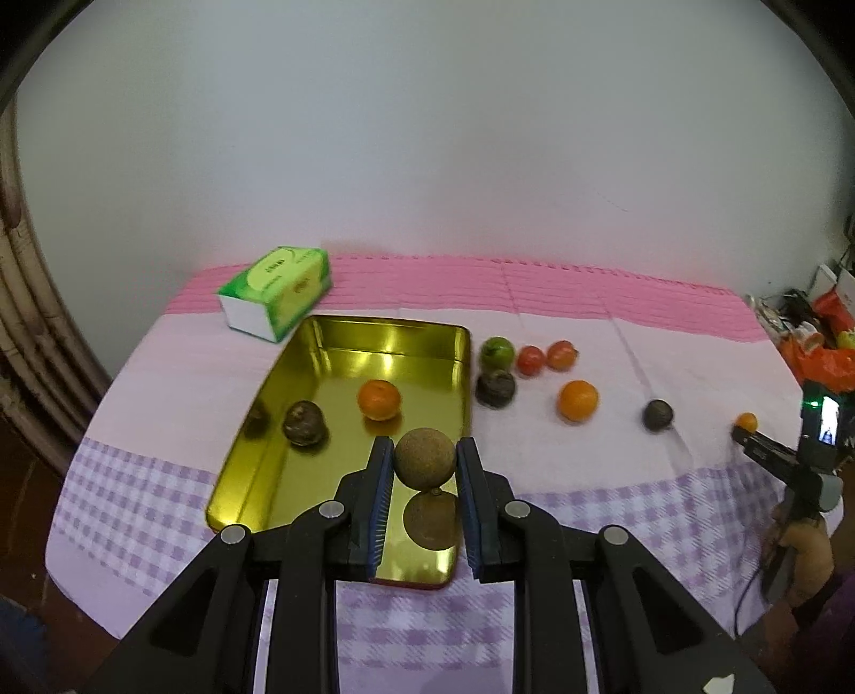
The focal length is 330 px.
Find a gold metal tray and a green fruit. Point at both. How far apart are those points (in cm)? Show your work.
Gold metal tray: pixel (342, 342), depth ≈ 34.8 cm
Green fruit: pixel (497, 351), depth ≈ 31.9 cm
Difference across the image ≈ 16.0 cm
Depth difference = 34.8 - 31.9 = 2.9 cm
Distance = sqrt(difference across the image^2 + depth difference^2) = sqrt(16.0^2 + 2.9^2) = 16.3 cm
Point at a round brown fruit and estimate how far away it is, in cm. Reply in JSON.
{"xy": [425, 459], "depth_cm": 10.5}
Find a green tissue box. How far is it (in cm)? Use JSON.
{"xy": [278, 291], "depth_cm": 34.6}
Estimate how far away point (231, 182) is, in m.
0.409
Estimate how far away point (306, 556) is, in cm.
5.9
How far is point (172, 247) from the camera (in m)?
0.479
